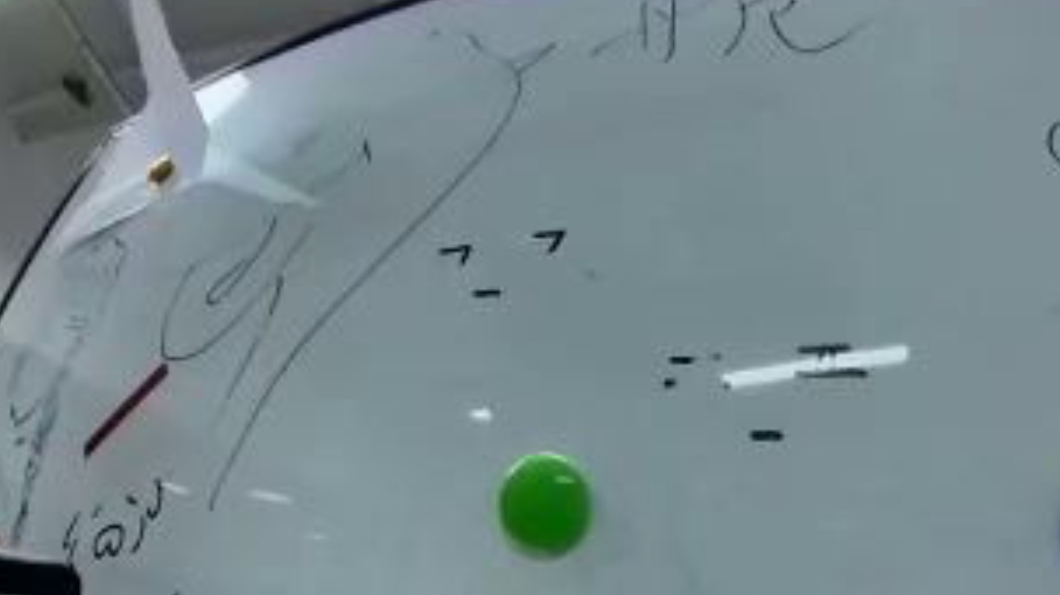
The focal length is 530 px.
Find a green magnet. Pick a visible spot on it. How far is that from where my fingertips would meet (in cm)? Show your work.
Where the fingertips would meet: at (564, 592), depth ~ 10.7 cm
Green magnet: at (543, 498), depth ~ 16.3 cm
Ahead = object depth - fingertip depth = 16.3 - 10.7 = 5.6 cm
Right of the fingertips ~ -1.0 cm
Down from the fingertips ~ -0.4 cm
Total distance = sqrt(ahead**2 + right**2 + down**2) = sqrt(5.6**2 + (-1.0)**2 + (-0.4)**2) = 5.7 cm
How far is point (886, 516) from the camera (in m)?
0.141
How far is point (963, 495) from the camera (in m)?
0.137
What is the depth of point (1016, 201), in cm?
18.1
